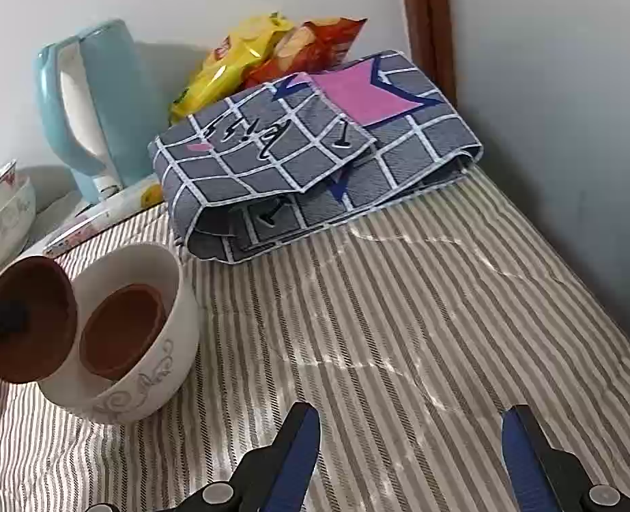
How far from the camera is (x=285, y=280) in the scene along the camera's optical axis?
11.66 inches

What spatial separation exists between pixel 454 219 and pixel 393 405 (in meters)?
0.156

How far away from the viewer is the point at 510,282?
0.245 meters

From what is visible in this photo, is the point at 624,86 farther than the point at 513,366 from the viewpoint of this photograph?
Yes

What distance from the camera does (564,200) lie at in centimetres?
40.3

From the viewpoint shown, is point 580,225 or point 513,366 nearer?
point 513,366

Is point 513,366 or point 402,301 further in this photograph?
point 402,301

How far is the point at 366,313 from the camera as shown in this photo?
25.8 centimetres

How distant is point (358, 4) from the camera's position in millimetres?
532

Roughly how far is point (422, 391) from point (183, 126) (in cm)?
33.3

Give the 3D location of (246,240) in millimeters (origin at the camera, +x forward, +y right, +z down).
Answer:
(325, -53, -12)

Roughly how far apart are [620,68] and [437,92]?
164 mm

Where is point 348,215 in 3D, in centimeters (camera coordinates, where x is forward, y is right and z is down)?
(32.9, 2.6, -3.2)

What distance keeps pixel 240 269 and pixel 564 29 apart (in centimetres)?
35.5

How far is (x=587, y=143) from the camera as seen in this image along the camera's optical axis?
1.087ft

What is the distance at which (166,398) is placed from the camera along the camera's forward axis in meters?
0.223

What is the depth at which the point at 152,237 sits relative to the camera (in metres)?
0.392

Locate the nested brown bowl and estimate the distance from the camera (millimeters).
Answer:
(120, 333), 246 millimeters

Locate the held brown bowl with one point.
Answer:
[35, 319]
